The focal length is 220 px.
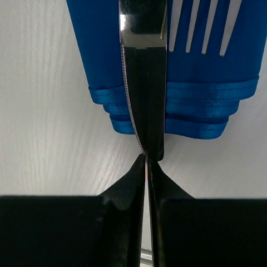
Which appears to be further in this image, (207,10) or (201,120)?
(201,120)

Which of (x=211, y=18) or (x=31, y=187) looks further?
(x=31, y=187)

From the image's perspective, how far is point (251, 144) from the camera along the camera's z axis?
0.129 metres

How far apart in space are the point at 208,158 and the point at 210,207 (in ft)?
0.374

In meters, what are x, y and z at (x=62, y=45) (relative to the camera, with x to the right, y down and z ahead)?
(-0.036, -0.045, 0.114)

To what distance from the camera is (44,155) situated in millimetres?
161

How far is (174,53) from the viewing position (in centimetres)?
8.8

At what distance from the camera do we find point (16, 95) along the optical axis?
0.136 m

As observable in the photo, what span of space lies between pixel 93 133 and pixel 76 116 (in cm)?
1.5

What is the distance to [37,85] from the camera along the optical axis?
5.12 inches

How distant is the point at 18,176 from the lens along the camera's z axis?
0.178 meters

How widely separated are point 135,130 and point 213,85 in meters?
0.044

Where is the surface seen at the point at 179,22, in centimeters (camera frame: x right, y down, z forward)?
(1.7, -4.2, 8.1)

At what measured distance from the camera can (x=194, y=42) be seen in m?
0.084

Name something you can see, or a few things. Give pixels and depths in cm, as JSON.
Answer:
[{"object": "case", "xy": [204, 102], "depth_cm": 9.7}, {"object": "silver knife", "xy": [143, 66], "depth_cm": 9.0}, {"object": "silver fork", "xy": [210, 25], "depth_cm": 7.9}]

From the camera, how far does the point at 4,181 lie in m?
0.184

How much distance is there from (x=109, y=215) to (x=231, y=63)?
0.077 metres

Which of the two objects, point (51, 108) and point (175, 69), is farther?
point (51, 108)
